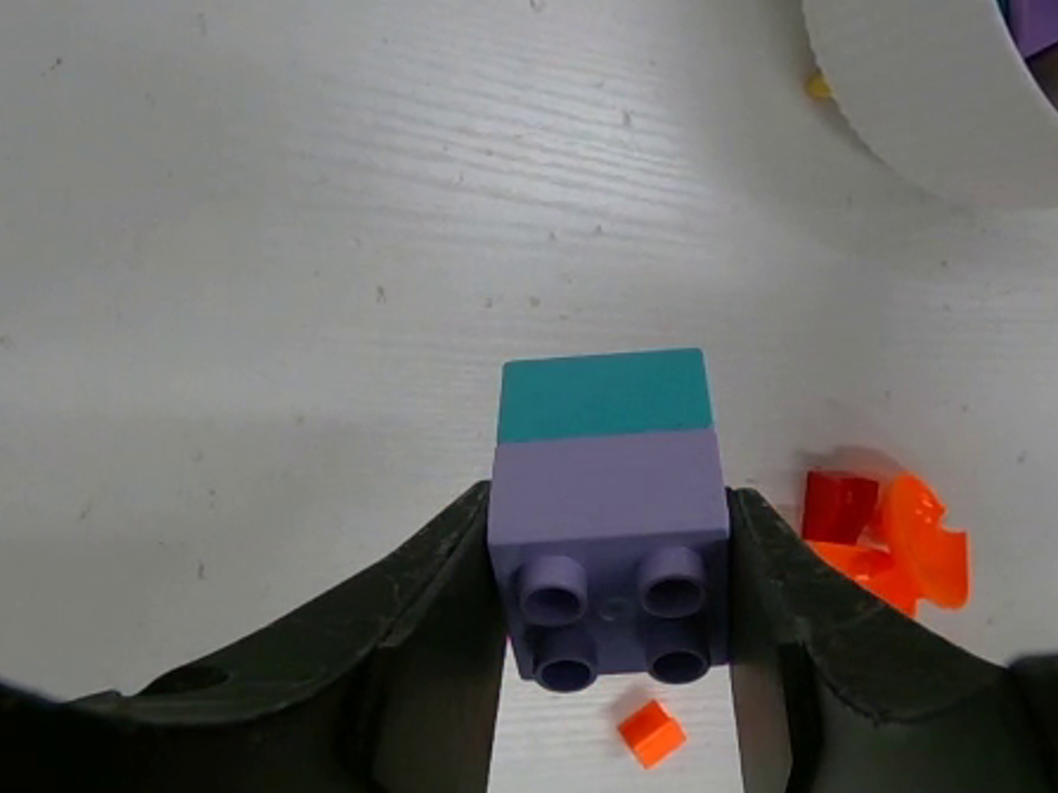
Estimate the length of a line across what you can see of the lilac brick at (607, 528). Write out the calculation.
Real size: about 3.5 cm
Endpoints: (602, 435), (617, 671)
Size in pixels = sqrt((617 - 602)^2 + (671 - 435)^2) = 236 px
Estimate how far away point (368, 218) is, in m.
0.25
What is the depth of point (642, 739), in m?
0.29
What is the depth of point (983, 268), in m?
0.33
